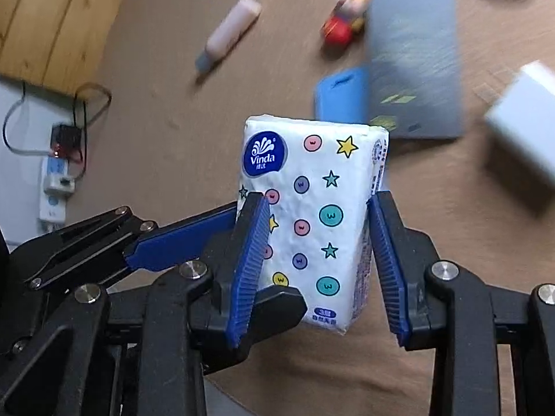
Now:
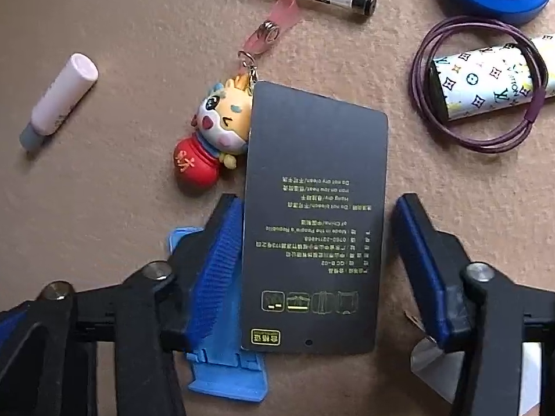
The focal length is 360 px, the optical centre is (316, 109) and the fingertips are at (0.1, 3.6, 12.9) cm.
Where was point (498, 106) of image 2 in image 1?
out of view
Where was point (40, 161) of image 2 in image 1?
[208, 82]
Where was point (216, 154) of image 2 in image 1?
[349, 21]
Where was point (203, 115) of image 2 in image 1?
out of view
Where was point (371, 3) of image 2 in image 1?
out of view
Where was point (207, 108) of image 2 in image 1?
out of view
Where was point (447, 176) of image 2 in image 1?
[494, 10]
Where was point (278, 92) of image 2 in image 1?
out of view
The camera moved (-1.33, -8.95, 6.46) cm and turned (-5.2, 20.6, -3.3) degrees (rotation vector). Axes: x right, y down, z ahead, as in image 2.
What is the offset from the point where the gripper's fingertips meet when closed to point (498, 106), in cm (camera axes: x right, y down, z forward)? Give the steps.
Same point in image 1: out of view, so can't triangulate
Depth by eye ≈ 11.6 cm
Right of the camera ≈ 6.4 cm
Down from the camera ≈ -0.1 cm
Offset = (right, down, depth) − fingertips = (6.4, -0.1, 11.6) − (0.1, 3.6, 12.9) = (6.3, -3.7, -1.3) cm
Between the fingers? no
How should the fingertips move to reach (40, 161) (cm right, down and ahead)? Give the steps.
Same point in image 1: (208, 82)
Lens distortion: too large to triangulate
Depth by eye ≈ 17.9 cm
Right of the camera ≈ -17.7 cm
Down from the camera ≈ 3.3 cm
Offset = (right, down, depth) − fingertips = (-17.7, 3.3, 17.9) − (0.1, 3.6, 12.9) = (-17.8, -0.3, 5.0) cm
Between the fingers? no
